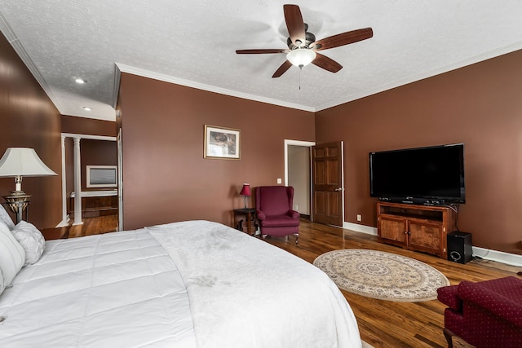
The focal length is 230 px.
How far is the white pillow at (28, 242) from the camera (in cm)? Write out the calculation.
Endpoints: (21, 220), (38, 260)
Real size ≈ 27.8 cm
Size in the image = √((38 − 21)² + (260 − 220)²) = 43 px
Depth = focal length × real size / size in the image = 230 × 27.8 / 43 = 148.7 cm
